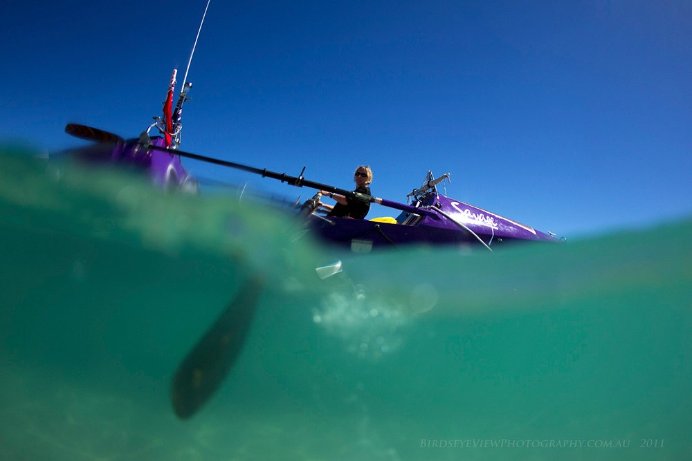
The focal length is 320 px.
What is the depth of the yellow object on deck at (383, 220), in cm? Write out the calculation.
Edges: (369, 219), (397, 222)
Actual span ≈ 36.3 cm
Span in the image = √((397 - 369)² + (222 - 219)²) = 28 px
Depth = focal length · actual span / span in the image = 320 · 36.3 / 28 = 414.9 cm
